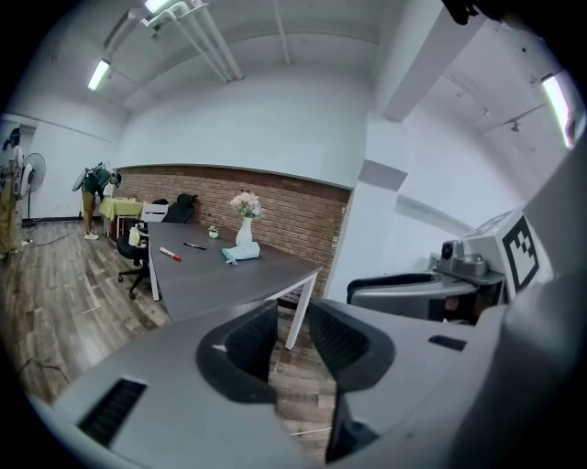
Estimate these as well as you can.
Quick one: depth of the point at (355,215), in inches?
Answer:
approximately 45.5 in
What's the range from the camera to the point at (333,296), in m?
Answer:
approximately 1.232 m
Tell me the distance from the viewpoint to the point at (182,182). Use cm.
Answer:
approximately 157.9 cm
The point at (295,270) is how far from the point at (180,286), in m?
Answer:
approximately 0.514 m
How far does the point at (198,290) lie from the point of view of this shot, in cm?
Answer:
approximately 34.6 cm
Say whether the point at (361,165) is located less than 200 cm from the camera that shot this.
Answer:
yes
